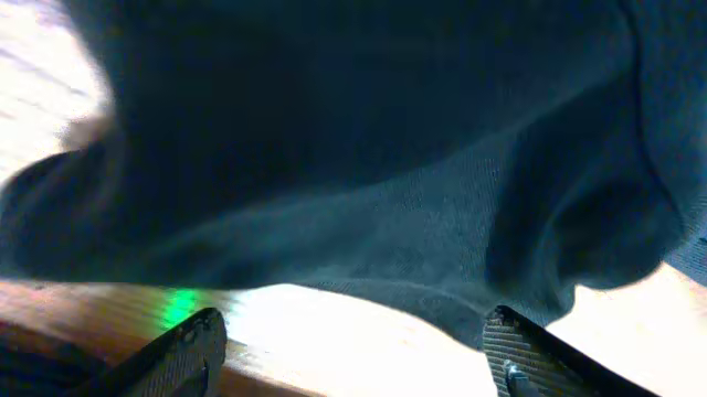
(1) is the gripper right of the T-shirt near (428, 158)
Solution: No.
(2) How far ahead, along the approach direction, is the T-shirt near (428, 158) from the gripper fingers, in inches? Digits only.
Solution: 0.9
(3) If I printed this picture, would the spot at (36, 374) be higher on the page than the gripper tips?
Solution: No.
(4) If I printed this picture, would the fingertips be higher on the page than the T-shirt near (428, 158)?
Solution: No.
